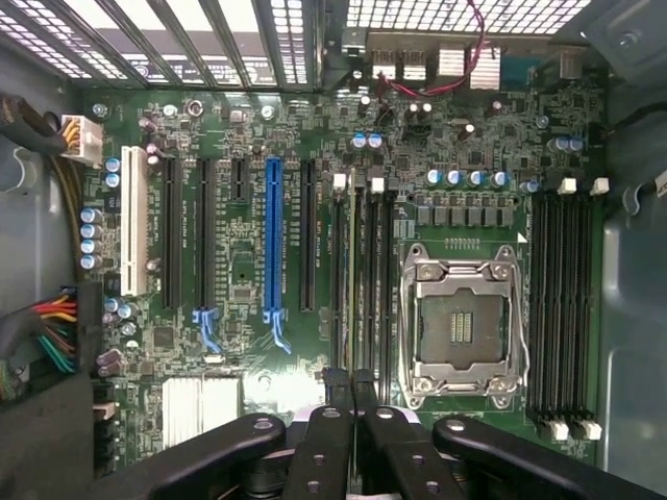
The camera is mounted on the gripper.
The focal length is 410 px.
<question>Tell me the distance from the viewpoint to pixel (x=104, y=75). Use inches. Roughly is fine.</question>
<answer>9 inches</answer>
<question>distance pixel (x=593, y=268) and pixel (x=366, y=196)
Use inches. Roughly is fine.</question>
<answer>6 inches</answer>
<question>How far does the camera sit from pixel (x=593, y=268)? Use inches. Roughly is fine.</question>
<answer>10 inches</answer>
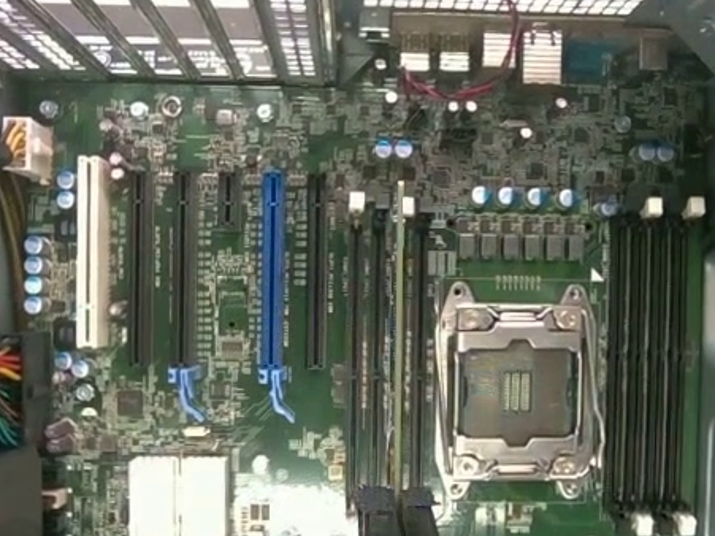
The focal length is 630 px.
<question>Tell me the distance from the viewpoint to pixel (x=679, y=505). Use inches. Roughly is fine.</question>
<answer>11 inches</answer>
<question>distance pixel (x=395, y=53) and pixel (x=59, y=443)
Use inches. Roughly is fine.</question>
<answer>9 inches</answer>
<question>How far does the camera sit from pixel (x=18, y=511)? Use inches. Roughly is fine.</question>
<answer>10 inches</answer>
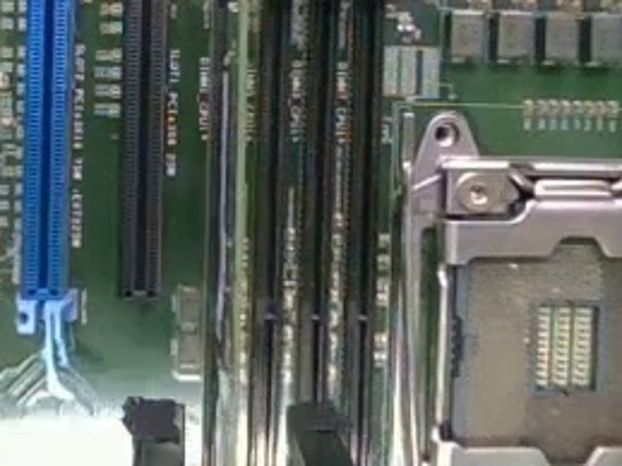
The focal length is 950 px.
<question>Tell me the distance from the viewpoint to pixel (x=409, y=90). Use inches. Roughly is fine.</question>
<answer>8 inches</answer>
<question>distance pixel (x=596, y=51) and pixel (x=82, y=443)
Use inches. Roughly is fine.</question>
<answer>6 inches</answer>
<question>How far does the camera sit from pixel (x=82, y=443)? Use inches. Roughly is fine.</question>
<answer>8 inches</answer>
